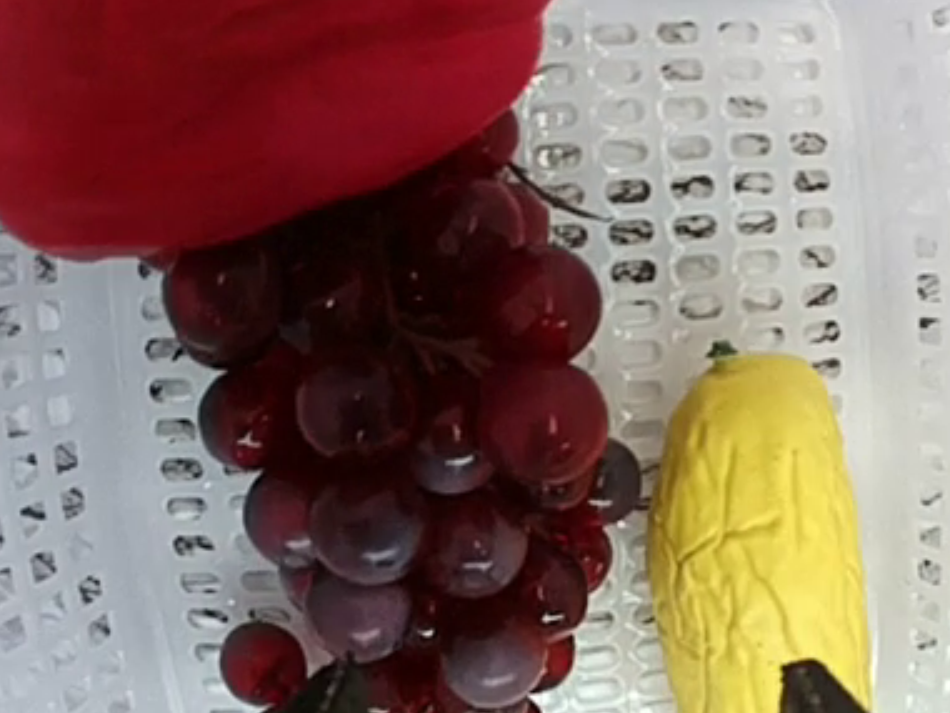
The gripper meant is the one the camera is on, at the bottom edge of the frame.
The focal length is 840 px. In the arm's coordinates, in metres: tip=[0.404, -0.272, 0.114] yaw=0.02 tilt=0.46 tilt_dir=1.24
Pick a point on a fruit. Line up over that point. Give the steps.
Fruit: at (756, 556)
Spot straight below the gripper: (524, 572)
Error right in the image ~ 0.046 m
Error up in the image ~ -0.003 m
Image right, in the arm's axes = (cos(yaw), sin(yaw)) = (cos(0.02), sin(0.02)) = (1.000, 0.020)
Image up, in the arm's axes = (-sin(yaw), cos(yaw)) = (-0.020, 1.000)
Move = error right * image right + error up * image up = 0.046 * (1.000, 0.020) + (-0.003) * (-0.020, 1.000) = (0.046, -0.002) m
Goal = tip + move = (0.404, -0.272) + (0.046, -0.002) = (0.450, -0.274) m
Distance to move = sqrt(0.046**2 + (-0.002)**2) = 0.046 m
Already lined up (within 0.02 m)? 0.046 >= 0.02, so no
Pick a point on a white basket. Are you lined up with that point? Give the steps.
White basket: at (911, 88)
Spot straight below the gripper: (524, 572)
Error right in the image ~ 0.099 m
Error up in the image ~ 0.095 m
Image right, in the arm's axes = (cos(yaw), sin(yaw)) = (cos(0.02), sin(0.02)) = (1.000, 0.020)
Image up, in the arm's axes = (-sin(yaw), cos(yaw)) = (-0.020, 1.000)
Move = error right * image right + error up * image up = 0.099 * (1.000, 0.020) + 0.095 * (-0.020, 1.000) = (0.097, 0.097) m
Goal = tip + move = (0.404, -0.272) + (0.097, 0.097) = (0.501, -0.175) m
Distance to move = sqrt(0.097**2 + 0.097**2) = 0.137 m
Lined up (within 0.02 m)? 0.137 >= 0.02, so no
